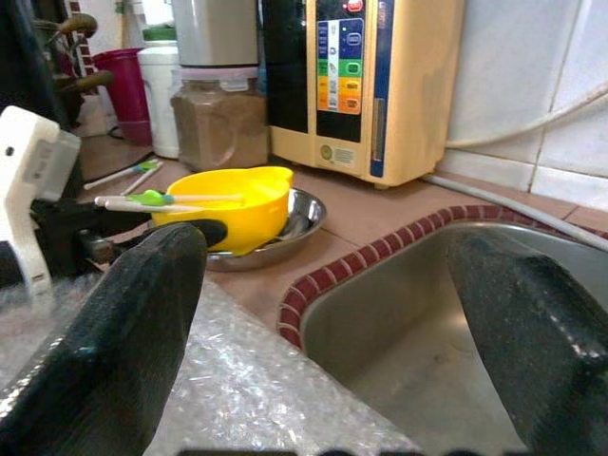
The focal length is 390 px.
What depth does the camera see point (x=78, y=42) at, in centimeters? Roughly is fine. 57 cm.
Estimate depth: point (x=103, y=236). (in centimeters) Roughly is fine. 25 cm.
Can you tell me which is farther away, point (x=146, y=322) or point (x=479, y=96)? Point (x=479, y=96).
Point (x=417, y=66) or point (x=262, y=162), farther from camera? Point (x=262, y=162).
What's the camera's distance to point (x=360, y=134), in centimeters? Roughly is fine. 44 cm.
